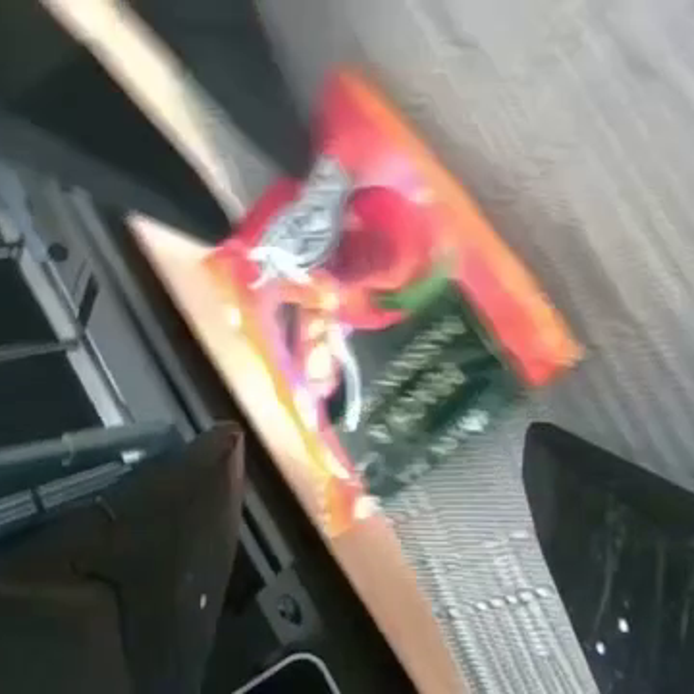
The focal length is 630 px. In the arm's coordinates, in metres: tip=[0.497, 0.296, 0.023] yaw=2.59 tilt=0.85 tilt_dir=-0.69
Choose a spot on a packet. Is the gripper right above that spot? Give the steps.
Packet: pixel (386, 367)
Where the gripper would land: (443, 436)
Offset right in the picture ~ -0.013 m
Offset up in the picture ~ 0.010 m
Picture right, in the arm's axes = (cos(yaw), sin(yaw)) = (cos(2.59), sin(2.59)) = (-0.852, 0.524)
Picture up, in the arm's axes = (-sin(yaw), cos(yaw)) = (-0.524, -0.852)
Move = offset right * picture right + offset up * picture up = -0.013 * (-0.852, 0.524) + 0.010 * (-0.524, -0.852) = (0.006, -0.015) m
Target = tip + move = (0.497, 0.296) + (0.006, -0.015) = (0.503, 0.281) m
Length of the move = sqrt(0.006**2 + (-0.015)**2) = 0.016 m
Lined up (within 0.02 m)? 0.016 < 0.02, so yes
